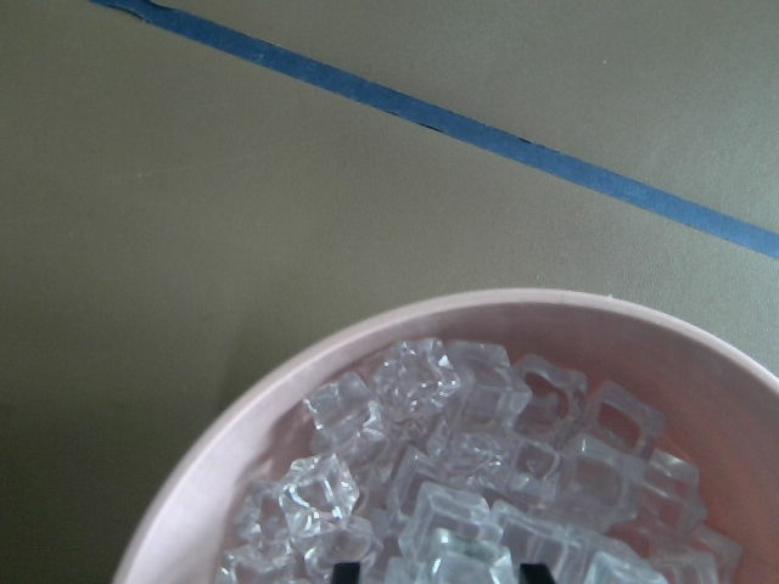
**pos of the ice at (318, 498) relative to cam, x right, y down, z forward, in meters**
(-0.022, 0.064, 0.173)

